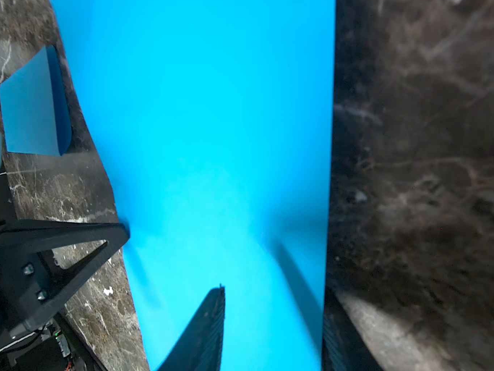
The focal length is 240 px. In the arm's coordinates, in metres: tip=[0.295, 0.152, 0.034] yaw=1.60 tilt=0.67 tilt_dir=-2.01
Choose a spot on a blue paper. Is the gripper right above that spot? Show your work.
Blue paper: at (36, 122)
Where the gripper would land: (294, 269)
Gap right in the picture ≈ -0.350 m
Gap up in the picture ≈ 0.053 m
Picture right, in the arm's axes = (cos(yaw), sin(yaw)) = (cos(1.60), sin(1.60)) = (-0.029, 1.000)
Picture up, in the arm's axes = (-sin(yaw), cos(yaw)) = (-1.000, -0.029)
Move = gap right · picture right + gap up · picture up = -0.350 · (-0.029, 1.000) + 0.053 · (-1.000, -0.029) = (-0.043, -0.352) m
Target = tip + move = (0.295, 0.152) + (-0.043, -0.352) = (0.252, -0.200) m
Distance to move = √((-0.043)² + (-0.352)²) = 0.355 m
Lined up (within 0.02 m)? 0.355 ≥ 0.02, so no
